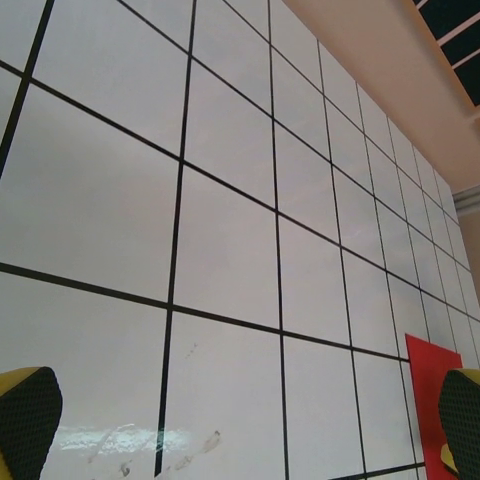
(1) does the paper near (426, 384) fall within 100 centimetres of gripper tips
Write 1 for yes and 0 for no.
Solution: 1
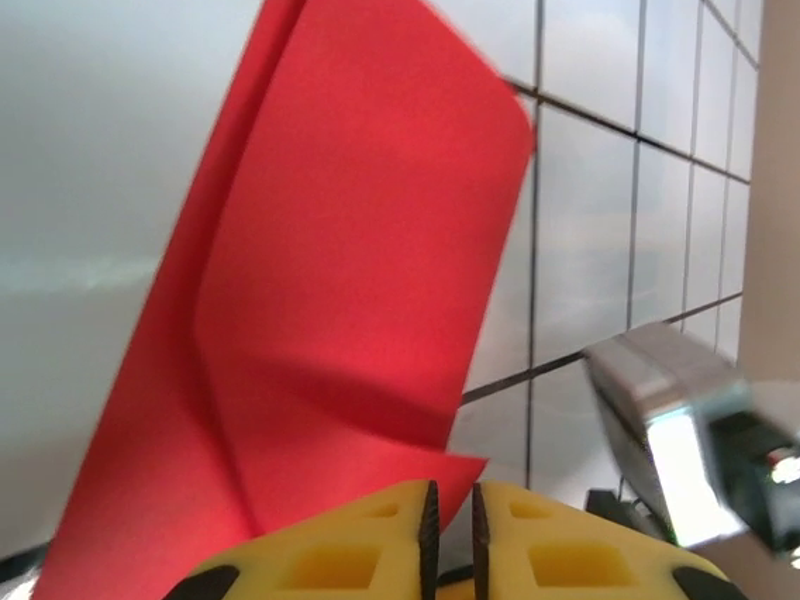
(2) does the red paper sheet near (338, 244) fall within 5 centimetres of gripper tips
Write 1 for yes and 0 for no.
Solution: 0
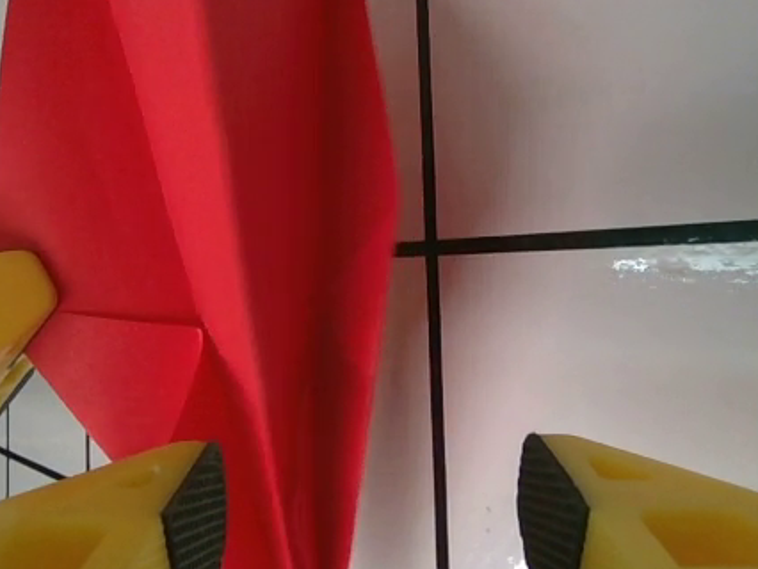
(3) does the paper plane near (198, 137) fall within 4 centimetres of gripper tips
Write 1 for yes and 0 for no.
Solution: 0
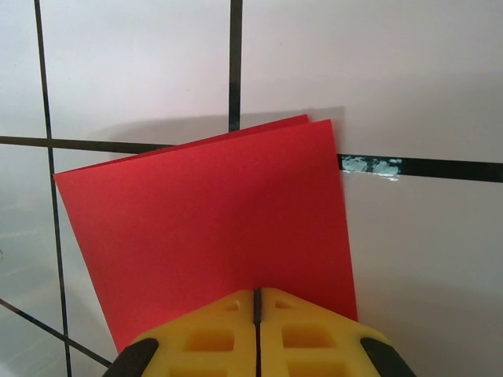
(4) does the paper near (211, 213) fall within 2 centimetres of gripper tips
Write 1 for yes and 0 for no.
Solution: 0
